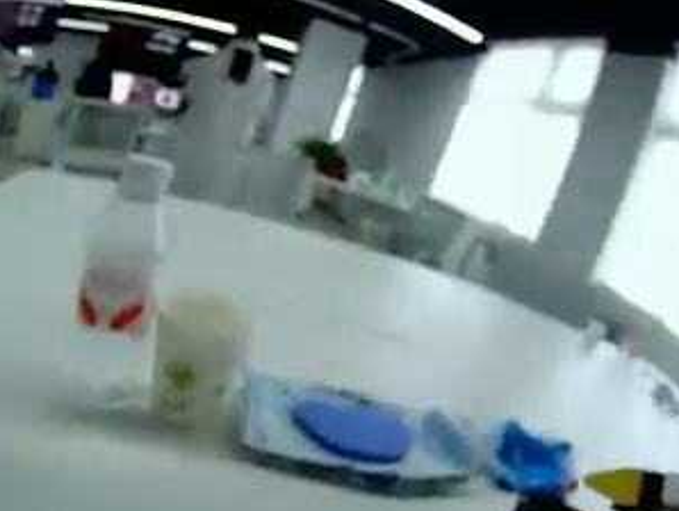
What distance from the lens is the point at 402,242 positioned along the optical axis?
139.37 inches

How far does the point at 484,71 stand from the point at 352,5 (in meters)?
1.673

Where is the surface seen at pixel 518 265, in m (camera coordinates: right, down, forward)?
(1.313, 0.022, 3.404)

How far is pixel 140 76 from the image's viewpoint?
10.246ft

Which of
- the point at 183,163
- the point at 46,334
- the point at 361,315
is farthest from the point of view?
the point at 183,163

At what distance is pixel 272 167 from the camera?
1.531m

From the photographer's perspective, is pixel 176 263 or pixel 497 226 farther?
pixel 497 226

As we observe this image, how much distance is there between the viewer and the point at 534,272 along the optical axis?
328.5 cm

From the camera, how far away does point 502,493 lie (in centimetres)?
39.6

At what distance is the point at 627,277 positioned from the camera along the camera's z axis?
2.583 metres

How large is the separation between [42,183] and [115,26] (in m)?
2.733

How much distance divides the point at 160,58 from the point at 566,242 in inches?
121.01

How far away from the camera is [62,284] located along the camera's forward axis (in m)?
0.469

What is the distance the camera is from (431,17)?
14.242 ft

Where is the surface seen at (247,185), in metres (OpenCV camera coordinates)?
(-0.283, -0.226, 1.511)

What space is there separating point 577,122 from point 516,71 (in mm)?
1086

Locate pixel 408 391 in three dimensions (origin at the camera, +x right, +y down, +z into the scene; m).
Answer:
(0.082, 0.151, 0.533)

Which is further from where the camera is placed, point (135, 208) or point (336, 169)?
point (336, 169)

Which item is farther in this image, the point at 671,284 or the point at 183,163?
the point at 671,284

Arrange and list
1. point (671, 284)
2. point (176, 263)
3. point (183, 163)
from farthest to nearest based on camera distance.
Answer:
1. point (671, 284)
2. point (183, 163)
3. point (176, 263)

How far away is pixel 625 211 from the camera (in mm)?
2737

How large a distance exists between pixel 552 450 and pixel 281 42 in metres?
6.314

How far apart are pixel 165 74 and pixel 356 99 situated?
361.6 cm
